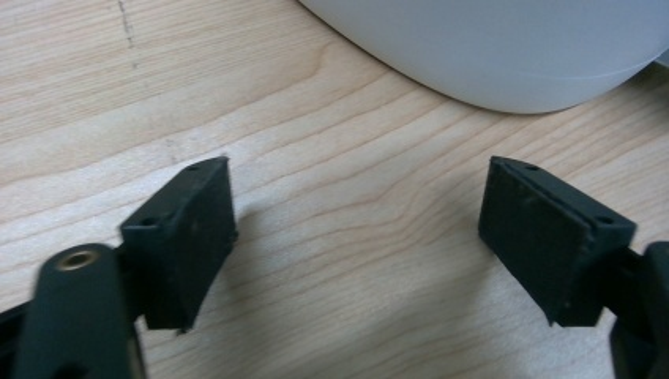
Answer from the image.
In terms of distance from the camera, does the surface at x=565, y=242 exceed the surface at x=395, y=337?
No.
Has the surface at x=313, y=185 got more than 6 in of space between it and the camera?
No.
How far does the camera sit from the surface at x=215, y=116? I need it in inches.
4.7
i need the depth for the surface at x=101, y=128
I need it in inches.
4.6
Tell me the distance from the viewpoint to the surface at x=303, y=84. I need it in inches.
4.9
